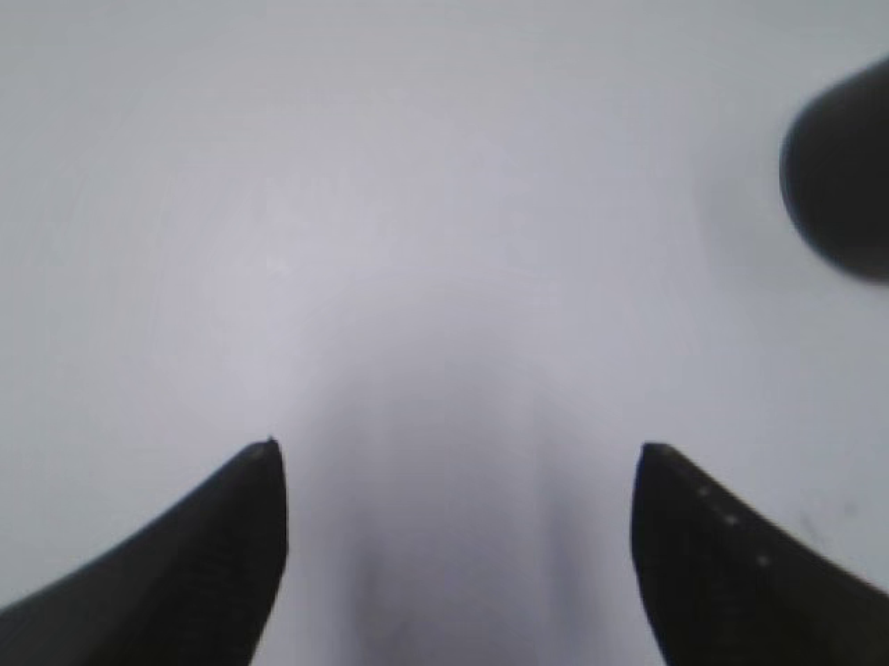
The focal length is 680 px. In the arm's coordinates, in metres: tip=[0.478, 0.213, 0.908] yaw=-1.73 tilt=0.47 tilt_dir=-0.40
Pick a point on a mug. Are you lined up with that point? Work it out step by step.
Mug: at (839, 172)
Where the gripper would land: (408, 434)
Offset right in the picture ≈ 0.154 m
Offset up in the picture ≈ 0.100 m
Picture right, in the arm's axes = (cos(yaw), sin(yaw)) = (cos(-1.73), sin(-1.73)) = (-0.159, -0.987)
Picture up, in the arm's axes = (-sin(yaw), cos(yaw)) = (0.987, -0.159)
Move = offset right × picture right + offset up × picture up = 0.154 × (-0.159, -0.987) + 0.100 × (0.987, -0.159) = (0.074, -0.168) m
Target = tip + move = (0.478, 0.213) + (0.074, -0.168) = (0.552, 0.045) m
Length of the move = √(0.074² + (-0.168)²) = 0.184 m
Lined up (within 0.02 m)? 0.184 ≥ 0.02, so no
